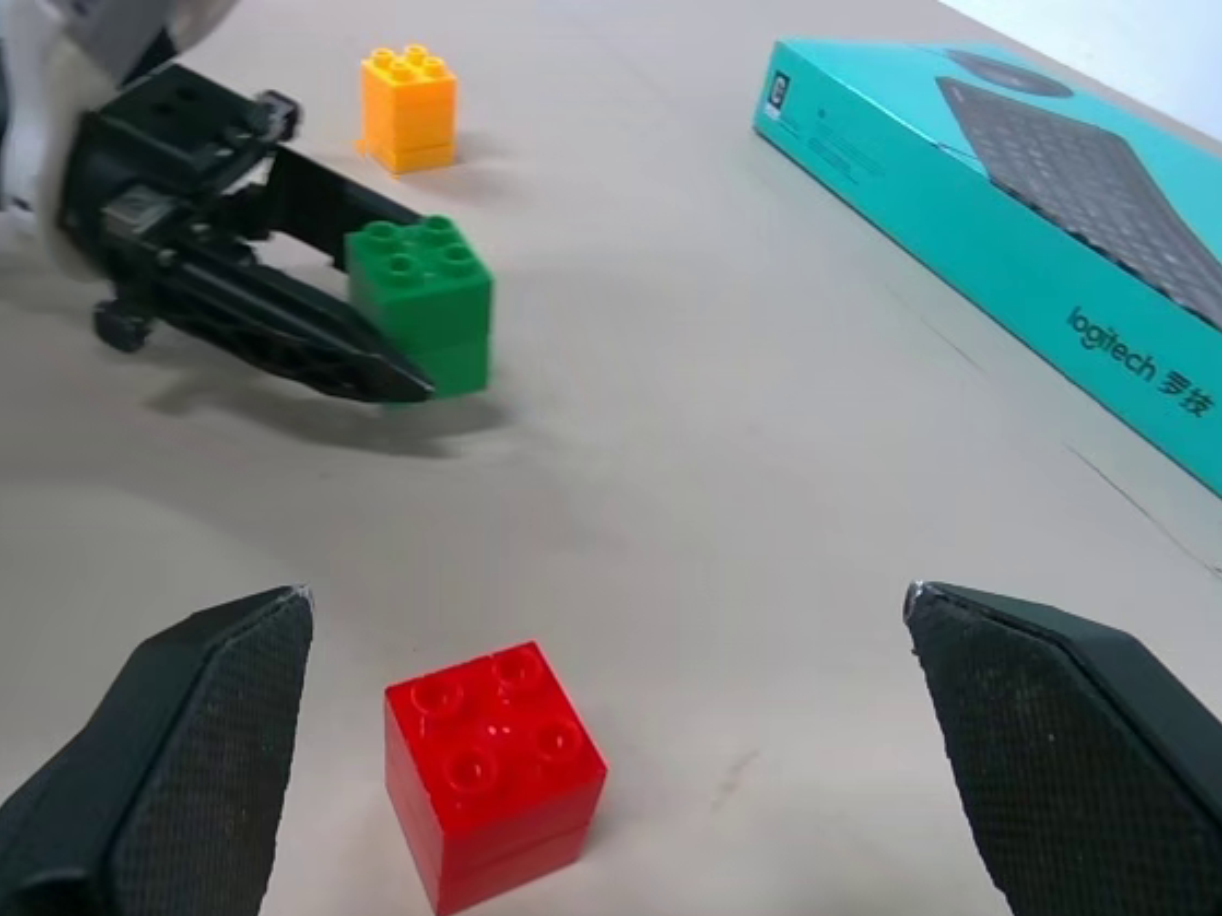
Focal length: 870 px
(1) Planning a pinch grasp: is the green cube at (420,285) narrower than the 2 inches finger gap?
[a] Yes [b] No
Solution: a
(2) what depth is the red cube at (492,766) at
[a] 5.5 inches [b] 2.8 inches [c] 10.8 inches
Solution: a
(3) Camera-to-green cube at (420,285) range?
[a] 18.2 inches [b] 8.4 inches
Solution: b
